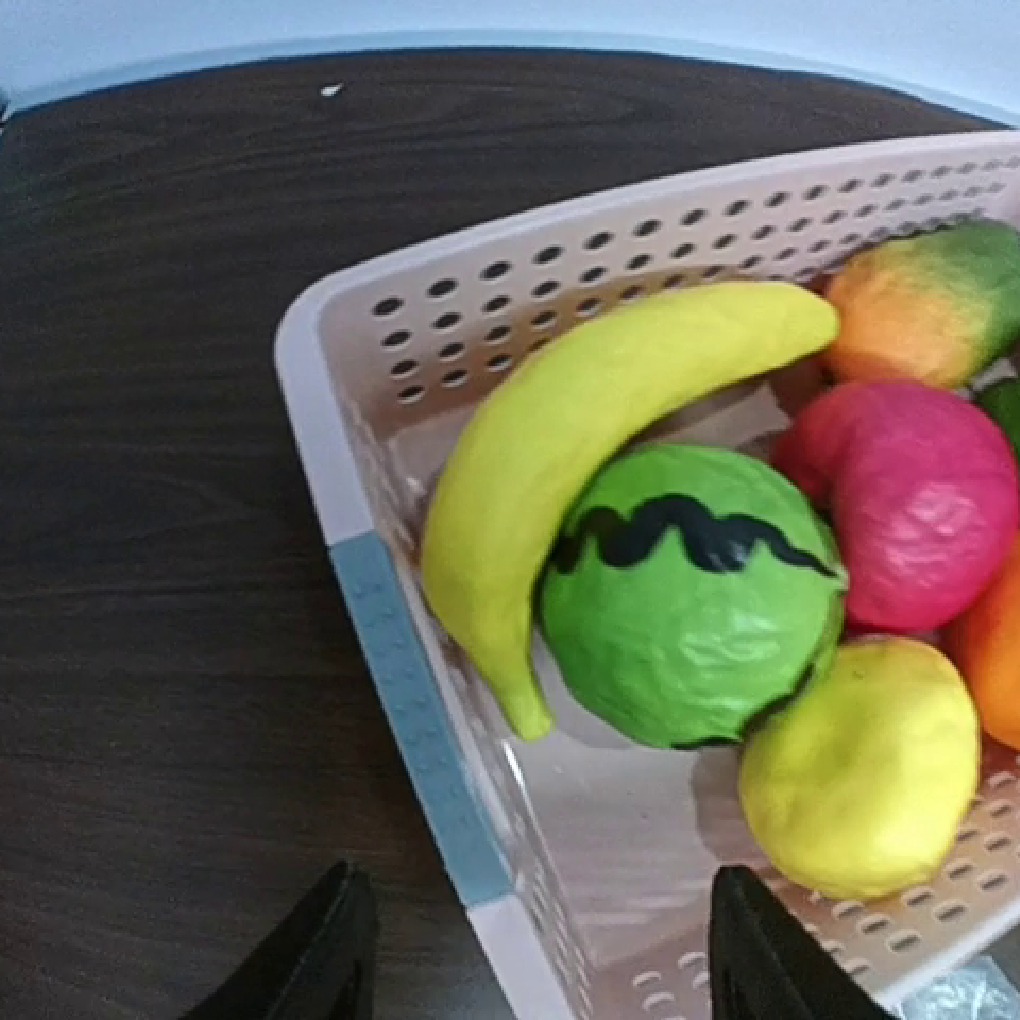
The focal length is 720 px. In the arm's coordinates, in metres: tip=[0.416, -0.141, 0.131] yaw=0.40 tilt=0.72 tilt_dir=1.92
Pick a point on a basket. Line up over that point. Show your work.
Basket: pixel (585, 840)
Going straight down, the gripper lands at: (530, 848)
Gap right in the image ≈ 0.019 m
Gap up in the image ≈ -0.008 m
Image right, in the arm's axes = (cos(yaw), sin(yaw)) = (cos(0.40), sin(0.40)) = (0.921, 0.389)
Image up, in the arm's axes = (-sin(yaw), cos(yaw)) = (-0.389, 0.921)
Move = gap right × image right + gap up × image up = 0.019 × (0.921, 0.389) + (-0.008) × (-0.389, 0.921) = (0.021, 0.000) m
Goal = tip + move = (0.416, -0.141) + (0.021, 0.000) = (0.437, -0.141) m
Distance to move = √(0.021² + 0.000²) = 0.021 m
Lined up to begin with (within 0.02 m)? 0.021 ≥ 0.02, so no
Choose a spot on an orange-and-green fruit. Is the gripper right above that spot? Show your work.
Orange-and-green fruit: pixel (933, 307)
Going straight down, the gripper lands at: (530, 848)
Gap right in the image ≈ 0.132 m
Gap up in the image ≈ 0.156 m
Image right, in the arm's axes = (cos(yaw), sin(yaw)) = (cos(0.40), sin(0.40)) = (0.921, 0.389)
Image up, in the arm's axes = (-sin(yaw), cos(yaw)) = (-0.389, 0.921)
Move = gap right × image right + gap up × image up = 0.132 × (0.921, 0.389) + 0.156 × (-0.389, 0.921) = (0.061, 0.195) m
Goal = tip + move = (0.416, -0.141) + (0.061, 0.195) = (0.477, 0.054) m
Distance to move = √(0.061² + 0.195²) = 0.204 m
Lined up (within 0.02 m)? 0.204 ≥ 0.02, so no
